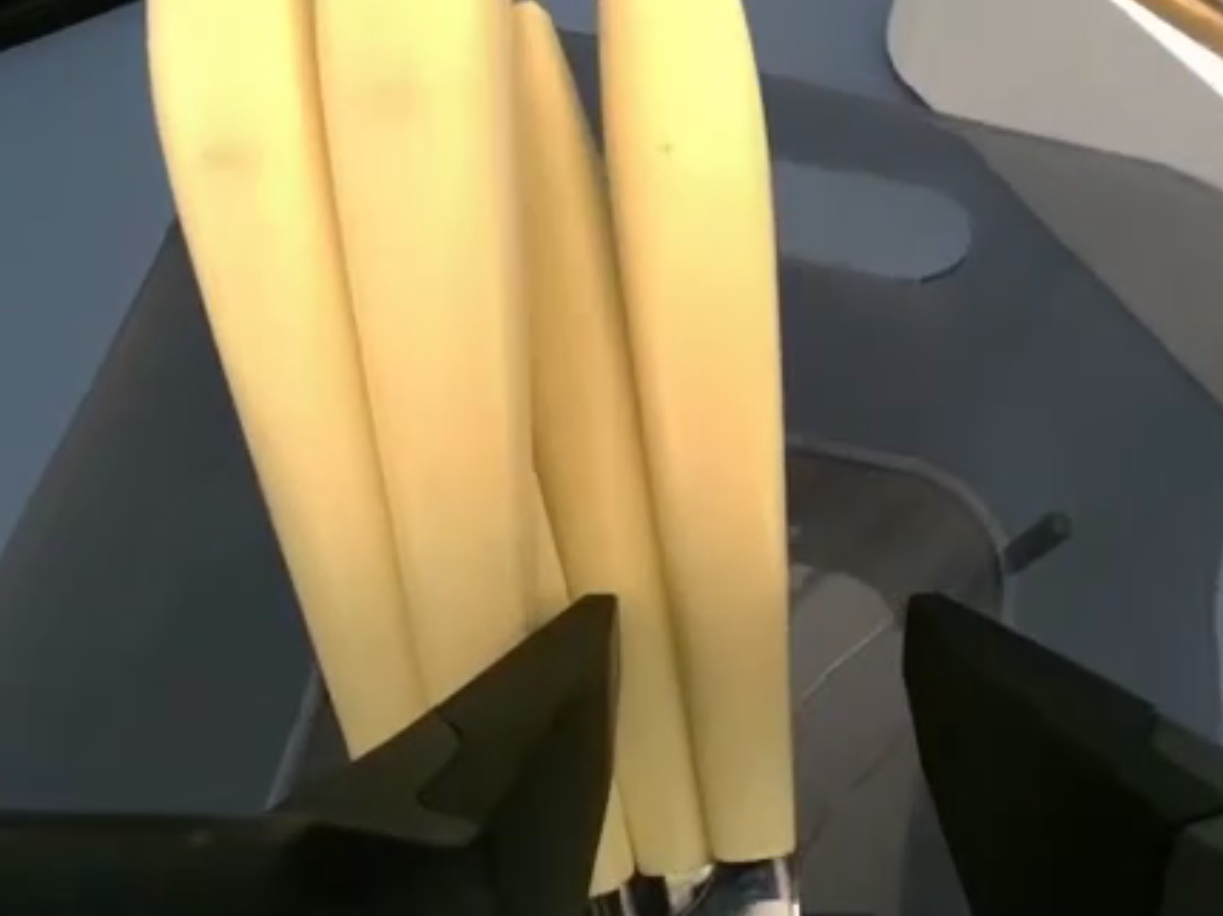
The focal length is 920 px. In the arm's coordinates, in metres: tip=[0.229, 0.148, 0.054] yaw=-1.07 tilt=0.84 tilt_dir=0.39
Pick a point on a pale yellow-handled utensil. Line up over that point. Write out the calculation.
Pale yellow-handled utensil: pixel (231, 64)
Spot straight below the gripper: (759, 631)
Offset right in the image ≈ -0.059 m
Offset up in the image ≈ 0.042 m
Image right, in the arm's axes = (cos(yaw), sin(yaw)) = (cos(-1.07), sin(-1.07)) = (0.480, -0.877)
Image up, in the arm's axes = (-sin(yaw), cos(yaw)) = (0.877, 0.480)
Move = offset right * image right + offset up * image up = -0.059 * (0.480, -0.877) + 0.042 * (0.877, 0.480) = (0.009, 0.072) m
New position = tip + move = (0.229, 0.148) + (0.009, 0.072) = (0.238, 0.220) m
Distance to move = sqrt(0.009^2 + 0.072^2) = 0.073 m
Lined up before the move (within 0.02 m)? 0.073 >= 0.02, so no
